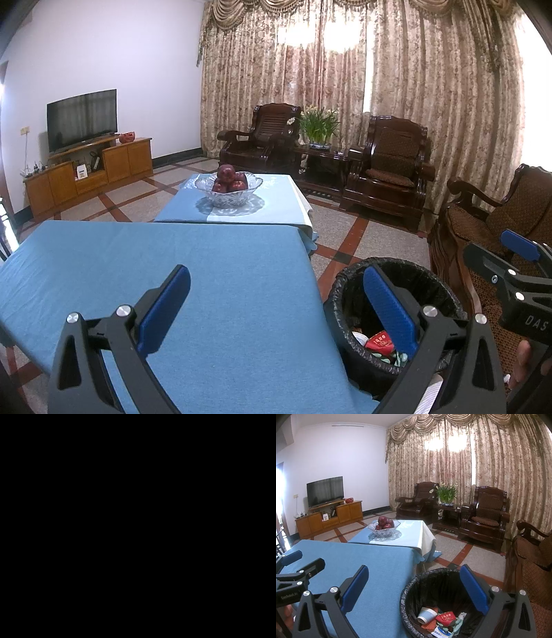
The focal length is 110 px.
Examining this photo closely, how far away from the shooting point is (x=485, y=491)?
6.237ft

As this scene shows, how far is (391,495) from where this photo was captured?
4.150 m

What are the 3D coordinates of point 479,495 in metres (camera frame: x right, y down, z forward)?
(1.339, -0.640, 2.000)

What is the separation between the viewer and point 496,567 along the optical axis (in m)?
1.092

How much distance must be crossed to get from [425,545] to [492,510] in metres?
1.595

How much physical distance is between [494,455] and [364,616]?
2920 mm

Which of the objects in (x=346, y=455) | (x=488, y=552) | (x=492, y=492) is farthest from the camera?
(x=346, y=455)

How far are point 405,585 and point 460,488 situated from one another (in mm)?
2489

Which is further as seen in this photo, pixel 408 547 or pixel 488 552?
pixel 488 552

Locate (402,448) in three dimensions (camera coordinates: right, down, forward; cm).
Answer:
(-40.8, -263.2, 320.0)

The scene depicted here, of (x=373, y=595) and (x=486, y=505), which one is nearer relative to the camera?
(x=373, y=595)

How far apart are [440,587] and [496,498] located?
2.142m

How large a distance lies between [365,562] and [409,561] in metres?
0.242

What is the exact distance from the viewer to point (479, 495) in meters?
1.990

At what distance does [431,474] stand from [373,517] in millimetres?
2128

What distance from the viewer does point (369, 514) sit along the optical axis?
371.2cm

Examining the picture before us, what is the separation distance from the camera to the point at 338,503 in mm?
2735

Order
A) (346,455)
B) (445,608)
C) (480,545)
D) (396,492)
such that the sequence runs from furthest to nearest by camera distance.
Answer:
(396,492)
(346,455)
(480,545)
(445,608)

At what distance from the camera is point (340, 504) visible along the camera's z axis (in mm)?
2780

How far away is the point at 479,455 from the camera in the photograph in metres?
1.817

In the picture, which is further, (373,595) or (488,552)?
(488,552)

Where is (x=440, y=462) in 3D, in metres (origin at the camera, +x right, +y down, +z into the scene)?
(0.646, -1.609, 2.493)

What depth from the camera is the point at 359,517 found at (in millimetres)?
3145
